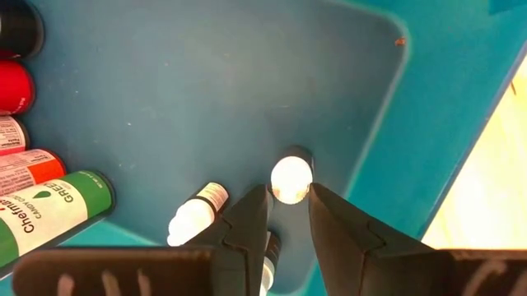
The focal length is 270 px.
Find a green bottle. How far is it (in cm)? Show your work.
Position in the image: (50, 215)
Edges: (33, 185), (59, 235)
Size in the image = √((59 - 33)² + (235 - 185)²) = 56 px
Actual size ≈ 2.9 cm
Distance from the camera = focal length · actual size / size in the image = 270 · 2.9 / 56 = 14.0 cm
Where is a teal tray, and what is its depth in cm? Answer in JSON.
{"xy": [246, 74], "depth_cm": 14.0}
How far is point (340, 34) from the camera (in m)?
0.128
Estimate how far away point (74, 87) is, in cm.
16.1
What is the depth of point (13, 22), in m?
0.143
